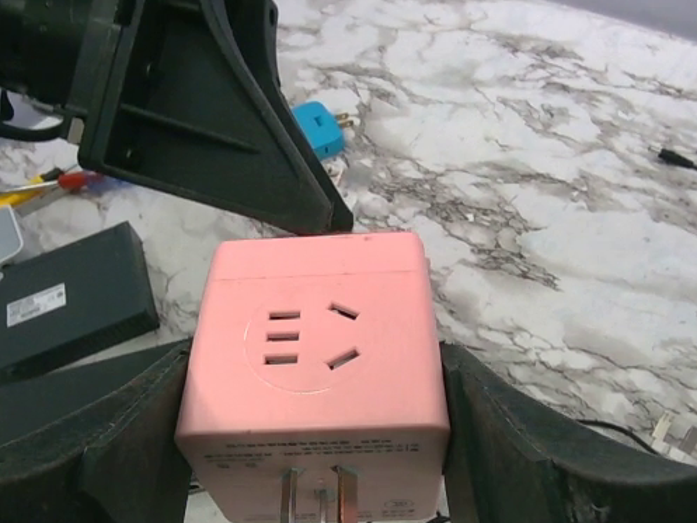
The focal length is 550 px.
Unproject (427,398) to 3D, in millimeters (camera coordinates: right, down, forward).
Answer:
(16, 29, 114)

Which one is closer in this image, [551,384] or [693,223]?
[551,384]

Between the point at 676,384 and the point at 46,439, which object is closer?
the point at 46,439

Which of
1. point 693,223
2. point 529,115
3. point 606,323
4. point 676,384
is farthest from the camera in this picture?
point 529,115

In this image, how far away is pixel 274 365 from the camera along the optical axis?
121 millimetres

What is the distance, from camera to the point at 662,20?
56.0 cm

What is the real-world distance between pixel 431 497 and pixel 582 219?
34.5 cm

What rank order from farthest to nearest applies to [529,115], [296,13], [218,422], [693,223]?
[296,13] → [529,115] → [693,223] → [218,422]

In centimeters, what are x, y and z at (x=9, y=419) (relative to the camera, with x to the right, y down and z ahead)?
(-22.7, 10.6, 35.9)

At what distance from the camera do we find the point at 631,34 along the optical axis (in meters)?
0.561

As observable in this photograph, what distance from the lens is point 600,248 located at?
0.408 metres

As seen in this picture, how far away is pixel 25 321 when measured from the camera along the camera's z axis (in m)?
0.407

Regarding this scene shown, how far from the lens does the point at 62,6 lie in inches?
8.07

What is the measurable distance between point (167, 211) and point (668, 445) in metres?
0.421

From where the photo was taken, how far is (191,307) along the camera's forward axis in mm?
426

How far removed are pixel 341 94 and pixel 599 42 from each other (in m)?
0.265

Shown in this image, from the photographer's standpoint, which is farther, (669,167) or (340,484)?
(669,167)

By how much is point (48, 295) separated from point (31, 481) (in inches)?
15.95

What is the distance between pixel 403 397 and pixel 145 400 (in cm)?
5.1

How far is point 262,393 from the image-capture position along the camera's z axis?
0.117 m

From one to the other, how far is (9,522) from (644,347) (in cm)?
37.8

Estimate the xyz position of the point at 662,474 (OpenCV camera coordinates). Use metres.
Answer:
(0.035, 0.024, 0.060)

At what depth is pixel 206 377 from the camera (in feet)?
0.394
